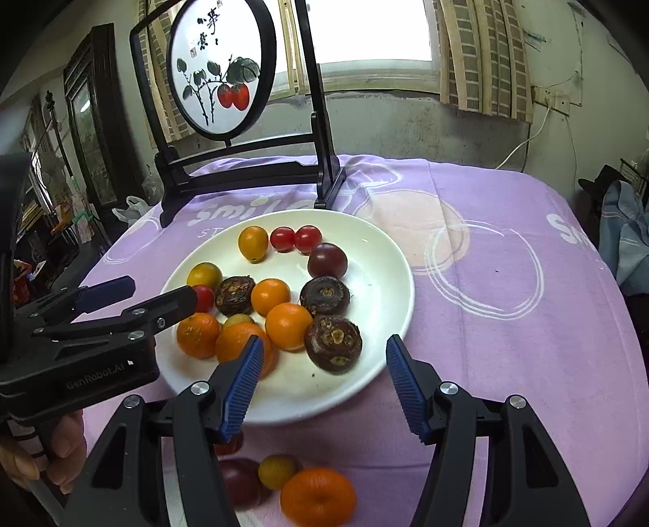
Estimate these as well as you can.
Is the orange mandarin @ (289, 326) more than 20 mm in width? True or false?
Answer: true
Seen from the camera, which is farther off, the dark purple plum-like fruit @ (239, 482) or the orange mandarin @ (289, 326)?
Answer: orange mandarin
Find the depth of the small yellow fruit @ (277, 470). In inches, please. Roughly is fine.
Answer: 5
